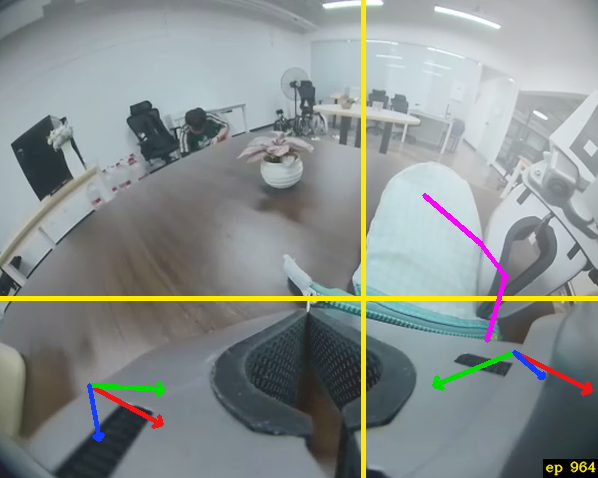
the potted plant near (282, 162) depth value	209 millimetres.
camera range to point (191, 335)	106 millimetres.
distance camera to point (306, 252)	162 millimetres.
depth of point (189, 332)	107 millimetres.
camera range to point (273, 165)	212 millimetres.
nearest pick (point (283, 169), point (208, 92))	Point (283, 169).
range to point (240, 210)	207 millimetres.
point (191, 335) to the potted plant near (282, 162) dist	212 millimetres.
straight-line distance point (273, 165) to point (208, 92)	3503 millimetres.
